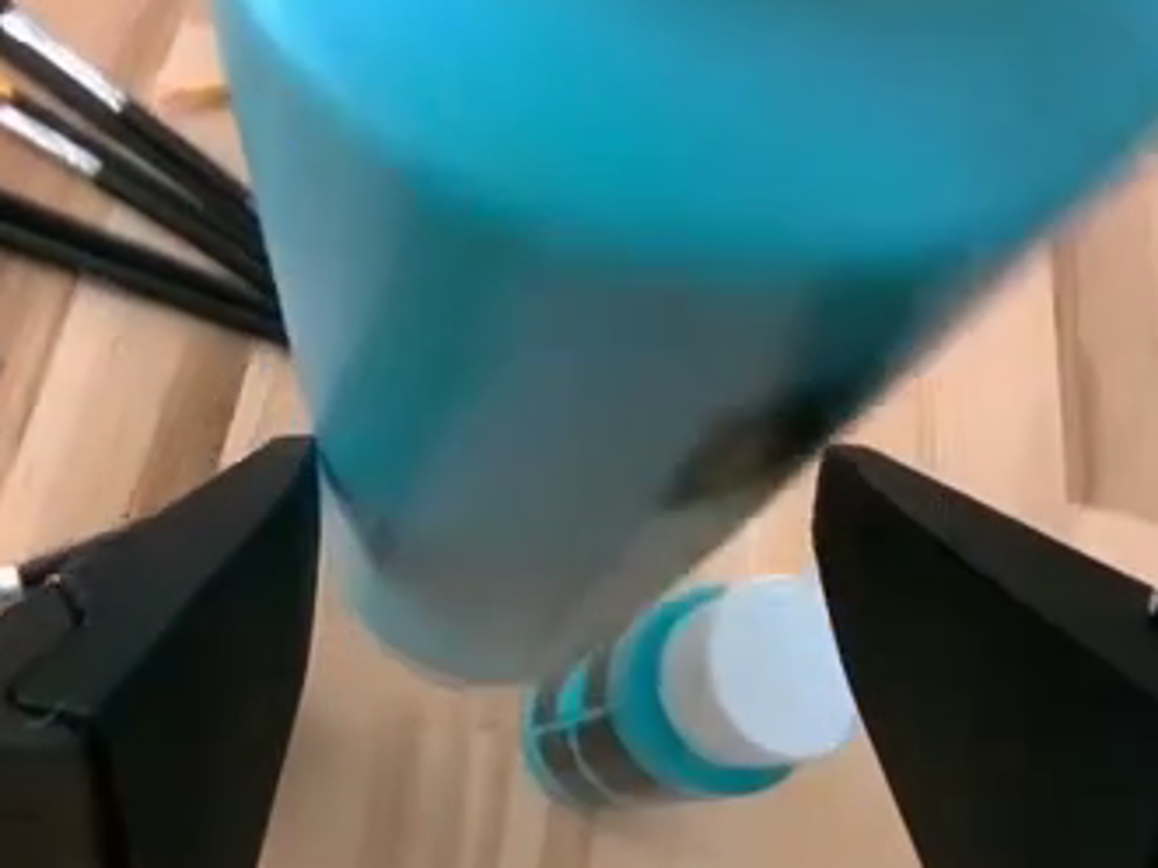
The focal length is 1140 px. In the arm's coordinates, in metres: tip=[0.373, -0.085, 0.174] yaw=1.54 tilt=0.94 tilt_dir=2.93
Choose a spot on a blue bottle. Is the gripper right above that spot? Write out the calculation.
Blue bottle: at (669, 120)
Going straight down, the gripper lands at: (577, 515)
Error right in the image ≈ -0.018 m (as if seen from straight overhead; perspective puts the point's pixel right of the landing spot)
Error up in the image ≈ -0.012 m (as if seen from straight overhead; perspective puts the point's pixel above the landing spot)
Image right, in the arm's axes = (cos(yaw), sin(yaw)) = (cos(1.54), sin(1.54)) = (0.031, 1.000)
Image up, in the arm's axes = (-sin(yaw), cos(yaw)) = (-1.000, 0.031)
Move = error right · image right + error up · image up = -0.018 · (0.031, 1.000) + (-0.012) · (-1.000, 0.031) = (0.011, -0.018) m
Target = tip + move = (0.373, -0.085) + (0.011, -0.018) = (0.384, -0.103) m
Distance to move = √(0.011² + (-0.018)²) = 0.021 m
Lined up (within 0.02 m)? 0.021 ≥ 0.02, so no
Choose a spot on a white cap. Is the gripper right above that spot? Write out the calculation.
White cap: at (757, 694)
Going straight down, the gripper lands at: (577, 515)
Error right in the image ≈ 0.047 m
Error up in the image ≈ -0.001 m
Image right, in the arm's axes = (cos(yaw), sin(yaw)) = (cos(1.54), sin(1.54)) = (0.031, 1.000)
Image up, in the arm's axes = (-sin(yaw), cos(yaw)) = (-1.000, 0.031)
Move = error right · image right + error up · image up = 0.047 · (0.031, 1.000) + (-0.001) · (-1.000, 0.031) = (0.002, 0.047) m
Target = tip + move = (0.373, -0.085) + (0.002, 0.047) = (0.375, -0.038) m
Distance to move = √(0.002² + 0.047²) = 0.047 m
Lined up (within 0.02 m)? 0.047 ≥ 0.02, so no
